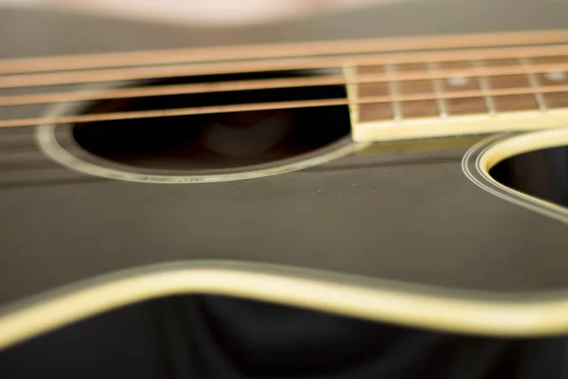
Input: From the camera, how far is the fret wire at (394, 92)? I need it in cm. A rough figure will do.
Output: Roughly 36 cm from the viewpoint.
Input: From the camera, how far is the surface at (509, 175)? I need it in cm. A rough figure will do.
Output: Roughly 35 cm from the viewpoint.
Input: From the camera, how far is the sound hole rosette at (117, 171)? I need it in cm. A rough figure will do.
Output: Roughly 34 cm from the viewpoint.
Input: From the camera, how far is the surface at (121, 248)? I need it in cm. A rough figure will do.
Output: Roughly 30 cm from the viewpoint.
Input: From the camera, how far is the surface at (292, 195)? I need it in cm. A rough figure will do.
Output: Roughly 32 cm from the viewpoint.
